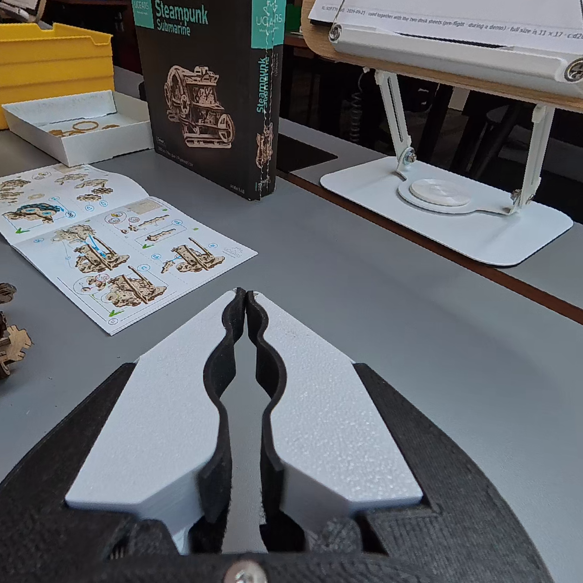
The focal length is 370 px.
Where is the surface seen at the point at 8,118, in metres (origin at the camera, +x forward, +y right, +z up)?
(0.491, -0.388, 0.233)

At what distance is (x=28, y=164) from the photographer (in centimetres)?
42.9

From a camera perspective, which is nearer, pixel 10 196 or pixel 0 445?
pixel 0 445

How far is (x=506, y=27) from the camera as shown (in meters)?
0.282

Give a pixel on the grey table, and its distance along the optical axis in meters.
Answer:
[432, 385], 0.226 meters

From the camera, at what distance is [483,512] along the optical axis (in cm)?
6.3

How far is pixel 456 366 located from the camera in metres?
0.241

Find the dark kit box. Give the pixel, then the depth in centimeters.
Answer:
(210, 86), 37.0 centimeters

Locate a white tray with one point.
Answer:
[80, 125]

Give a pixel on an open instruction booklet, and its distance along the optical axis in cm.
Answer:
[104,240], 30.8 cm

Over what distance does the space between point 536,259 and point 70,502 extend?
0.393 meters

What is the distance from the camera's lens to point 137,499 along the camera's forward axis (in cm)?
5.9

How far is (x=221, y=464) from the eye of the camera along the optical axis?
2.74 inches

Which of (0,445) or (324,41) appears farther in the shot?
(324,41)

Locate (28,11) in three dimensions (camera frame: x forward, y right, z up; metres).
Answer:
(1.008, -0.719, 0.747)

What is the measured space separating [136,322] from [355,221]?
0.781 ft

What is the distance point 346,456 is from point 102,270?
0.875 ft

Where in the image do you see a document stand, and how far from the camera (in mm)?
(446, 207), 409 mm

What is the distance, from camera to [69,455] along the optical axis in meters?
0.065

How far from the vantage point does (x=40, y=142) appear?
45.3 centimetres

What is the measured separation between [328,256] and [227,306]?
21.7 centimetres

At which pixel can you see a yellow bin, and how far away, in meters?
(17,72), 0.496 meters
